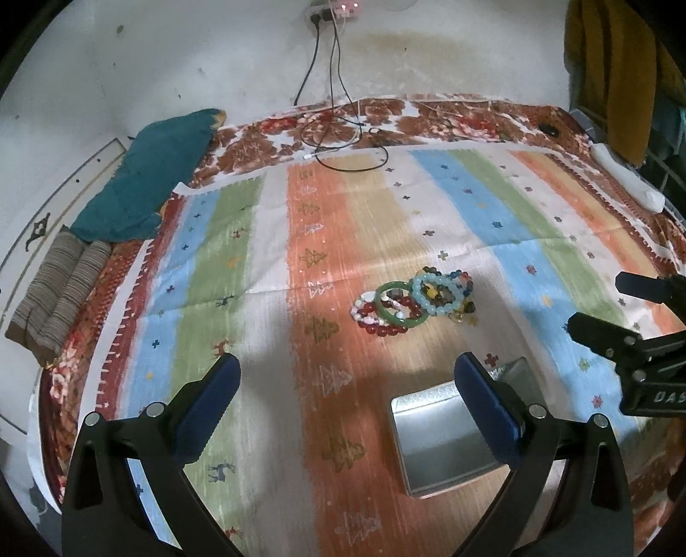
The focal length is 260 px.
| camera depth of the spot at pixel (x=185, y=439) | 60 mm. |
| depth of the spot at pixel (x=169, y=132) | 638 mm. |
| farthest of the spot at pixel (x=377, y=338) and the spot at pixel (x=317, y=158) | The spot at pixel (x=317, y=158). |
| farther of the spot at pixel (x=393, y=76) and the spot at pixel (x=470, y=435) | The spot at pixel (x=393, y=76). |
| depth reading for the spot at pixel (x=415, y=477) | 199 mm. |
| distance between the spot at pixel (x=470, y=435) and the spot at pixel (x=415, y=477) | 70 mm. |
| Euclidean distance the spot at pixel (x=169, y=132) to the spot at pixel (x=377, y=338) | 928 mm. |
